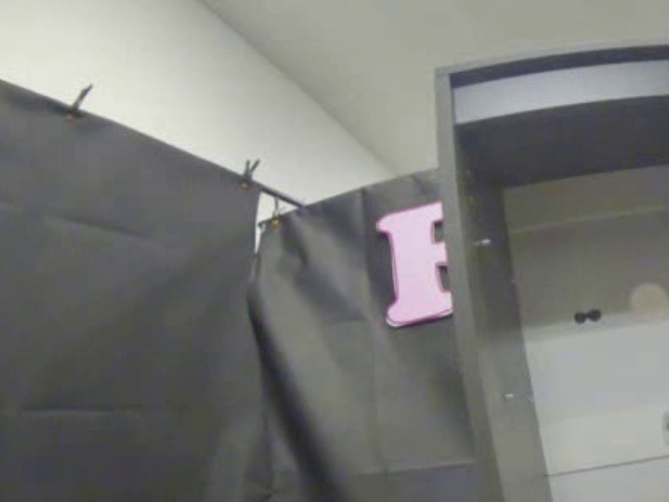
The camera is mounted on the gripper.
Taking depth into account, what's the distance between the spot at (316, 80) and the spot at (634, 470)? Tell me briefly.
Somewhere around 2.79m.
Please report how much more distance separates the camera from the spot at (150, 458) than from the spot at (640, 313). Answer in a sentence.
I'd say 0.36m.
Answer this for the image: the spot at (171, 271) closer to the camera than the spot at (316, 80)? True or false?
True.
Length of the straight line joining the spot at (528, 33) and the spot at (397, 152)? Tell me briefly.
Straight line: 1.39m.
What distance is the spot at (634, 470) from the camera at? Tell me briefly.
About 0.55m from the camera.
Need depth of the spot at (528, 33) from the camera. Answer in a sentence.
I'd say 2.33m.
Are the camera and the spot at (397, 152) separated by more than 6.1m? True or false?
False.
